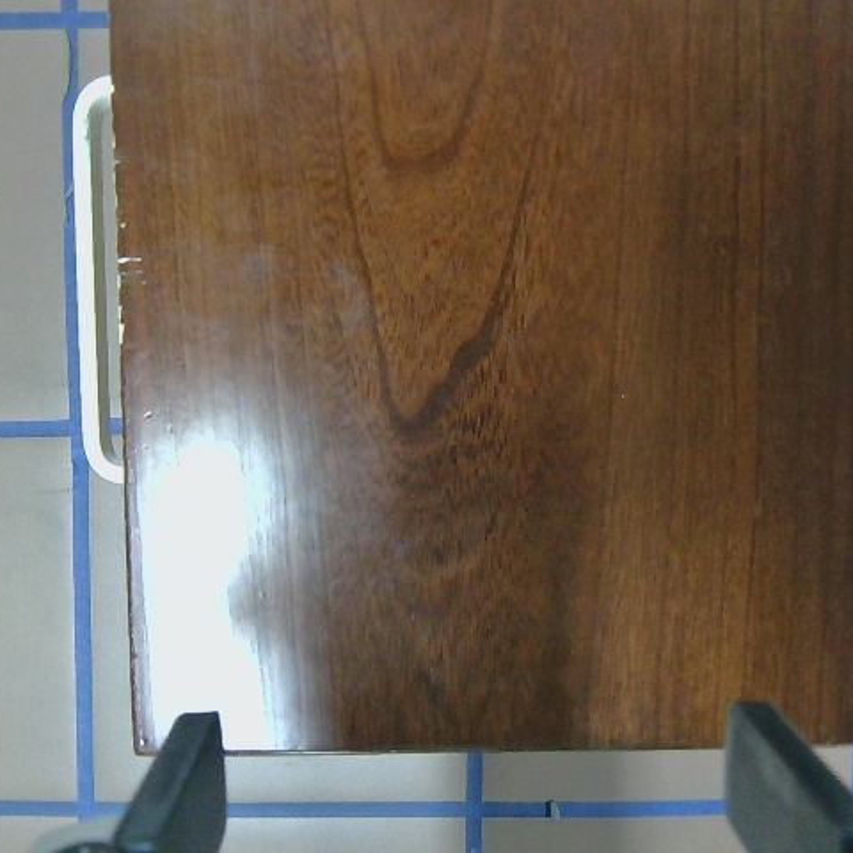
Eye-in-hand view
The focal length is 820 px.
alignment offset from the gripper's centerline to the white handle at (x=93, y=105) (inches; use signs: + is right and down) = (-5.7, -6.8)
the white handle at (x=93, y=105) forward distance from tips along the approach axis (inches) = 8.2
